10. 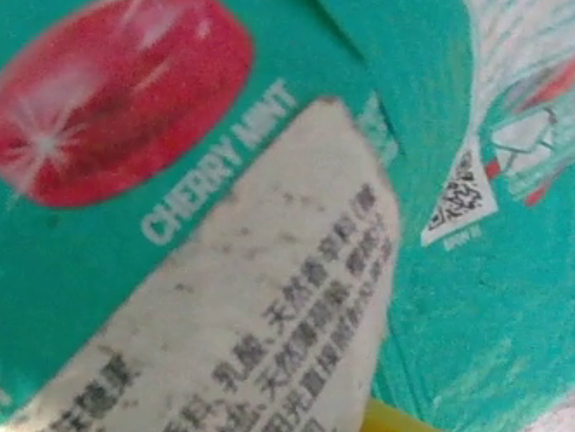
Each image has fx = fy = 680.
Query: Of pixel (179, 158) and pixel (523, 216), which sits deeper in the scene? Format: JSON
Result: {"value": "pixel (523, 216)"}
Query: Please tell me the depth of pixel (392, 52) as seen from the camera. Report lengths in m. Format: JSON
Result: {"value_m": 0.064}
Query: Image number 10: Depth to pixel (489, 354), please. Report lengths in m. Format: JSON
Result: {"value_m": 0.103}
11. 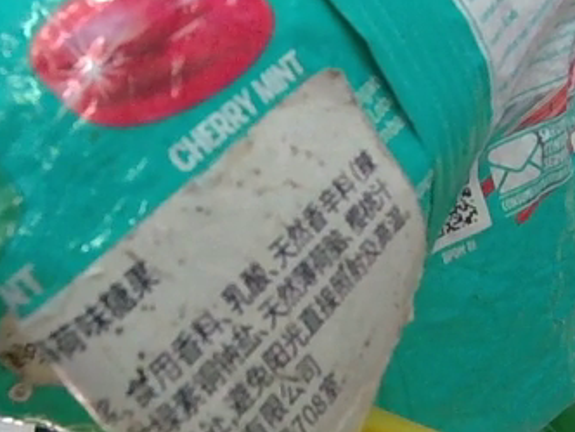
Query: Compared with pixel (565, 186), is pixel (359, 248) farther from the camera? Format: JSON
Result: {"value": false}
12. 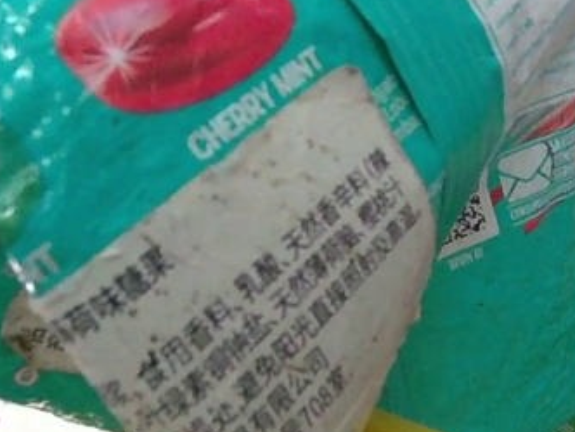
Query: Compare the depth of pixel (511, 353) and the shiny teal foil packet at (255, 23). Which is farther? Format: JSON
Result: {"value": "pixel (511, 353)"}
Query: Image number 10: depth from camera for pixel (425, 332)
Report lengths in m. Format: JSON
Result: {"value_m": 0.096}
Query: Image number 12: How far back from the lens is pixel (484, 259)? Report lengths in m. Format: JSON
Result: {"value_m": 0.095}
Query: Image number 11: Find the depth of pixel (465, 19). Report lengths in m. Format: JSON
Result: {"value_m": 0.072}
